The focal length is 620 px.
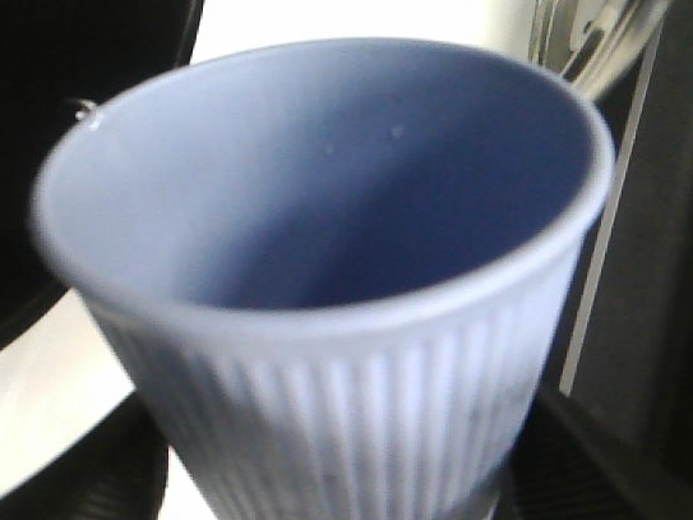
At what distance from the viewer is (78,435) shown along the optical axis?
0.37 m

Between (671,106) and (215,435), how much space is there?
0.37 metres

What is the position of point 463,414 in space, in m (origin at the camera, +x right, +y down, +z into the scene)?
(0.014, 0.019, 0.076)

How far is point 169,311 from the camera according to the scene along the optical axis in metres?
0.06

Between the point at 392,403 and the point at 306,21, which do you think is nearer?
the point at 392,403

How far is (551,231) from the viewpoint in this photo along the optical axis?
0.07 metres

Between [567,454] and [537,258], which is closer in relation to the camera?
[537,258]

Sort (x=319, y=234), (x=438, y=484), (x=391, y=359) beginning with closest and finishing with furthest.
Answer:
1. (x=391, y=359)
2. (x=438, y=484)
3. (x=319, y=234)

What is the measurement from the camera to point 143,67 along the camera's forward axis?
0.20m

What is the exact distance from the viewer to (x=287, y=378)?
0.212 feet

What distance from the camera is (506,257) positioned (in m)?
0.07

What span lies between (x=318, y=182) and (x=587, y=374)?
0.27 meters

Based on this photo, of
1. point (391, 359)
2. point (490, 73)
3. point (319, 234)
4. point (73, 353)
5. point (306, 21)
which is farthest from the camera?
point (306, 21)

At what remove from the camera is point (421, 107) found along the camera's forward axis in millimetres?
119

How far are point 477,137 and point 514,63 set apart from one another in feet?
0.05

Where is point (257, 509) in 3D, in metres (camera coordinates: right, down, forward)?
(-0.013, 0.036, 0.090)

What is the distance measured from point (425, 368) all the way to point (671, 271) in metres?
0.34

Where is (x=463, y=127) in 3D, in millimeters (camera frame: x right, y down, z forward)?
(22, -25, 116)

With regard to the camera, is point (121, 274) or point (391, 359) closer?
point (391, 359)

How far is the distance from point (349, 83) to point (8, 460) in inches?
13.66

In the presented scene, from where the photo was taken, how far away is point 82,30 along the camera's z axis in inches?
7.63

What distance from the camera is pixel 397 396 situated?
0.07 metres

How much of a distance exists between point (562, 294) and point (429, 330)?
0.02 m
